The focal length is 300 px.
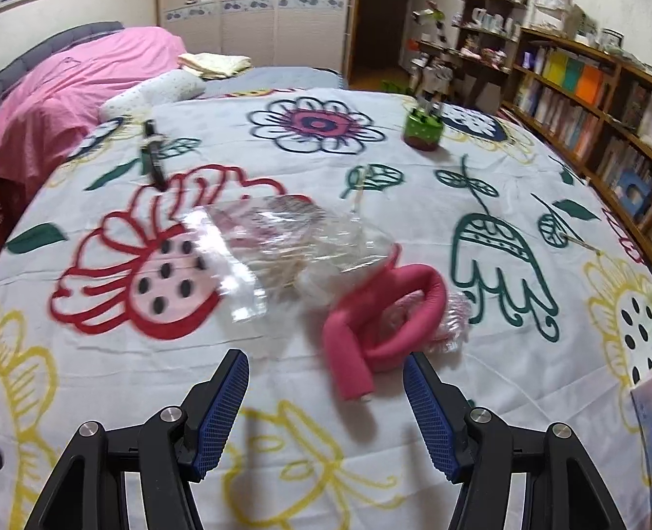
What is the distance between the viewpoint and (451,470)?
6.0 centimetres

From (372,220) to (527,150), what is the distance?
0.35m

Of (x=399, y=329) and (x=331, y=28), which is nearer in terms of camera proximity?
(x=399, y=329)

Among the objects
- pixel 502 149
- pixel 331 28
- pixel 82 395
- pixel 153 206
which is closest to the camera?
pixel 82 395

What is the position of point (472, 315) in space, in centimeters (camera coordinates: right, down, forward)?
(9.0, 3.0, 16.6)

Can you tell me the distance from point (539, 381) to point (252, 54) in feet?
12.25

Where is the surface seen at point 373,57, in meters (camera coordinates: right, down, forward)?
(0.734, -3.232, 3.828)

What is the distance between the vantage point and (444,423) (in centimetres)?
7.1

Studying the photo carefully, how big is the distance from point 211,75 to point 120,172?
6.628 feet

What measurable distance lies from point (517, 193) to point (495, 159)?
2.81 inches

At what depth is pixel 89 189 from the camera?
222mm

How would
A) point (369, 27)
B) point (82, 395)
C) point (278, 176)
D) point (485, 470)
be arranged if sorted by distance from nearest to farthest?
point (485, 470), point (82, 395), point (278, 176), point (369, 27)

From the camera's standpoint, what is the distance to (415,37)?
334.1cm

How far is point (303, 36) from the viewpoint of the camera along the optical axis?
2.63 meters

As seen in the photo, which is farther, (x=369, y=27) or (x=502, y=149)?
(x=369, y=27)

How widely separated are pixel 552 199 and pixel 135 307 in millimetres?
415

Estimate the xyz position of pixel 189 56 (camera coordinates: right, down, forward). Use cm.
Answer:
(-99.7, -155.4, 166.1)

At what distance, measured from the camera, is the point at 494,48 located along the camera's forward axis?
144.9 cm

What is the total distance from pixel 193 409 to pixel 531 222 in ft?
0.98

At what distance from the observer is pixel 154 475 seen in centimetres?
4.8

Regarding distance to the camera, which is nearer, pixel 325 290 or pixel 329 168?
pixel 325 290

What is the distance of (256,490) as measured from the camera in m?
0.10

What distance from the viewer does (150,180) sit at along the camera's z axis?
229 mm
